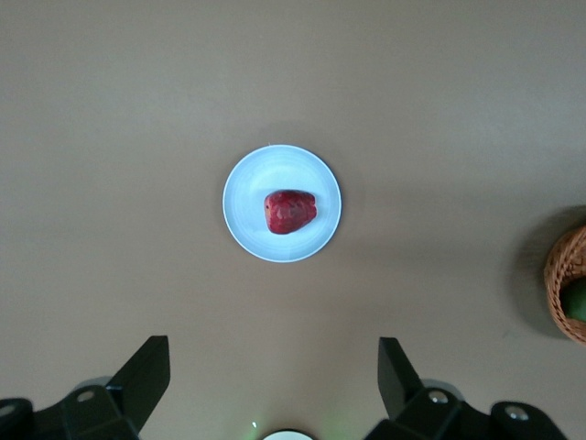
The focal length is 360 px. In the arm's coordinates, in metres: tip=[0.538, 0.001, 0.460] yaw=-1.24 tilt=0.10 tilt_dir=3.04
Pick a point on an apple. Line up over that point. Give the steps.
Apple: pixel (289, 208)
Going straight down, the gripper lands at: (300, 218)
Gap right in the image ≈ -0.015 m
Gap up in the image ≈ 0.017 m
Image right, in the arm's axes = (cos(yaw), sin(yaw)) = (cos(-1.24), sin(-1.24)) = (0.325, -0.946)
Image up, in the arm's axes = (-sin(yaw), cos(yaw)) = (0.946, 0.325)
Move = gap right × image right + gap up × image up = -0.015 × (0.325, -0.946) + 0.017 × (0.946, 0.325) = (0.011, 0.020) m
Goal = tip + move = (0.538, 0.001) + (0.011, 0.020) = (0.549, 0.021) m
Length of the move = √(0.011² + 0.020²) = 0.023 m
Lined up already (within 0.02 m)? 0.023 ≥ 0.02, so no
